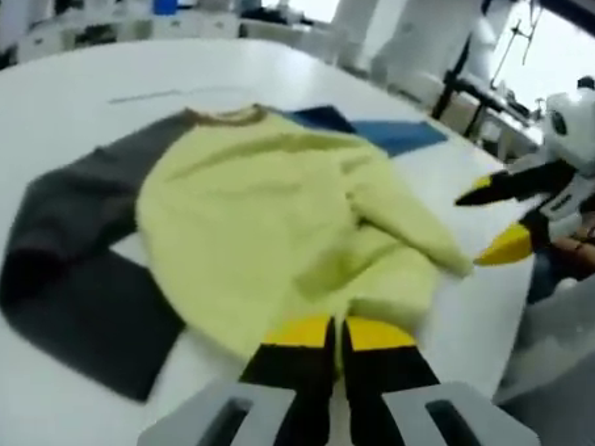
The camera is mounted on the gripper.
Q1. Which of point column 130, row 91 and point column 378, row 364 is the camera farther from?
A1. point column 130, row 91

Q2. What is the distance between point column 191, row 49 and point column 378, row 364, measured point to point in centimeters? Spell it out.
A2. ninety centimetres

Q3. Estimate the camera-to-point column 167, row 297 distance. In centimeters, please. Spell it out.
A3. fifteen centimetres

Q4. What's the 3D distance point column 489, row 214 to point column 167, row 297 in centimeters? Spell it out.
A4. forty-one centimetres

